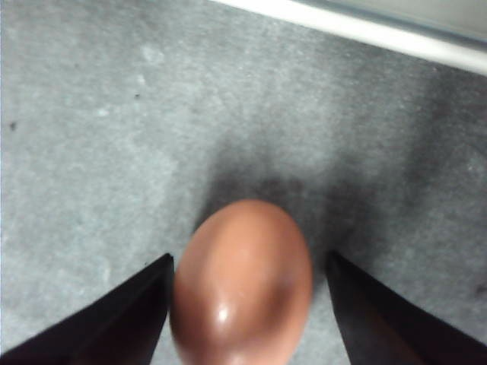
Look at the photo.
Measured from the fingertips, the egg is 3 cm away.
